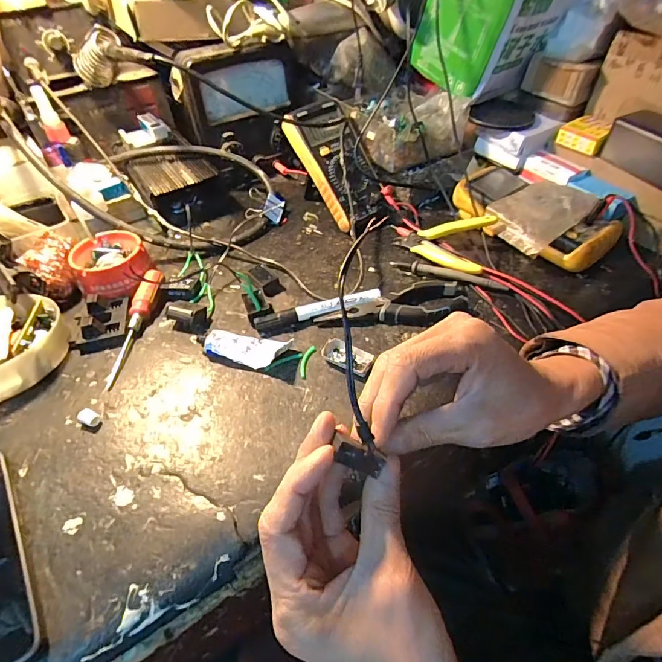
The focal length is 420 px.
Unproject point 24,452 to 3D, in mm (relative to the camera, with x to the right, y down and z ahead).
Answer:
(-256, 101, 350)

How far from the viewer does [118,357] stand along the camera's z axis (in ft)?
1.38

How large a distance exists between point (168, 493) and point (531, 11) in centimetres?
63.7

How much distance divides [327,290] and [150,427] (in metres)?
0.24

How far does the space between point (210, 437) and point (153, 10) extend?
1.764 feet

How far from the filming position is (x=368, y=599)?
21.1 centimetres

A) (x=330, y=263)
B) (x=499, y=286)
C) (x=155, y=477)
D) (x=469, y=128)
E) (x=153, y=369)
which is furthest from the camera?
(x=469, y=128)

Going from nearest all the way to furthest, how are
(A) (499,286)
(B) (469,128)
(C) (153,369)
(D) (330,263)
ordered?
(C) (153,369)
(A) (499,286)
(D) (330,263)
(B) (469,128)

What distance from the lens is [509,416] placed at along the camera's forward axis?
25.5cm

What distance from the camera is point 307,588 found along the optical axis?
208 mm

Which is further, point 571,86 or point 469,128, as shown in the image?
point 469,128

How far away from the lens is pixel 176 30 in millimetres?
551

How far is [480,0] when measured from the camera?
49.3cm

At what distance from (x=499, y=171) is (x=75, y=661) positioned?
0.66m

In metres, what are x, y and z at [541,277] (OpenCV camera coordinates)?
(0.245, -0.062, 0.488)

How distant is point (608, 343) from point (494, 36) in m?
0.41

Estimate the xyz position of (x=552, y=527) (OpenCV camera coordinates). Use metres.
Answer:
(0.353, 0.313, 0.665)

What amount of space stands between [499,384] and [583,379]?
8.2 centimetres

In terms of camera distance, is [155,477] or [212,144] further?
[212,144]

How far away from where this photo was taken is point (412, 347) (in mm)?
244

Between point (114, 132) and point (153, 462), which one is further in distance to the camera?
point (114, 132)

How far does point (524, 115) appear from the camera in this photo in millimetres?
598

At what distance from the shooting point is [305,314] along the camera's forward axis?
0.44 meters
